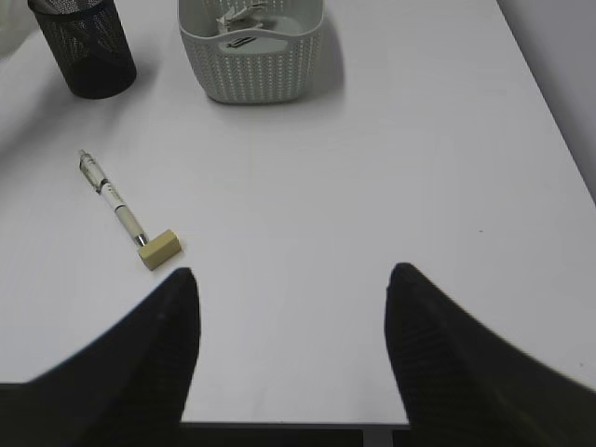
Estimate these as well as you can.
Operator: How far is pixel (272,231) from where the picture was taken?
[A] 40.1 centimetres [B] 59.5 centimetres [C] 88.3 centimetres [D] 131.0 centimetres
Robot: [A] 40.1 centimetres
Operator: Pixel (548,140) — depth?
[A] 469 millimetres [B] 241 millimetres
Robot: [A] 469 millimetres
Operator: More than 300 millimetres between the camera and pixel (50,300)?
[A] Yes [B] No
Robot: [A] Yes
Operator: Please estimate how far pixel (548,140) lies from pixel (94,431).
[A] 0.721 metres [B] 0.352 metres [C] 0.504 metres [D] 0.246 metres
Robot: [C] 0.504 metres
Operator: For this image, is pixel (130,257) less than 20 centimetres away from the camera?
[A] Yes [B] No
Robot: [B] No
